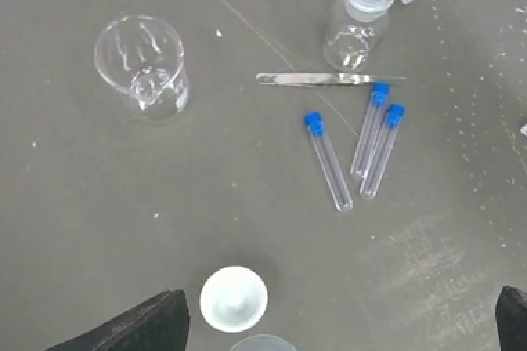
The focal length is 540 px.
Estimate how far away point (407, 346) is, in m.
0.425
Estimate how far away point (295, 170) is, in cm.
43.6
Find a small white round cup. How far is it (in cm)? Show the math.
Location: (235, 293)
Edges: (199, 299), (267, 299)
Size in the image = 267 − 199 = 68 px
Real size ≈ 4.6 cm
Depth = focal length × real size ÷ size in the image = 540 × 4.6 ÷ 68 = 36.5 cm
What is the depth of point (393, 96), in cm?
46.0
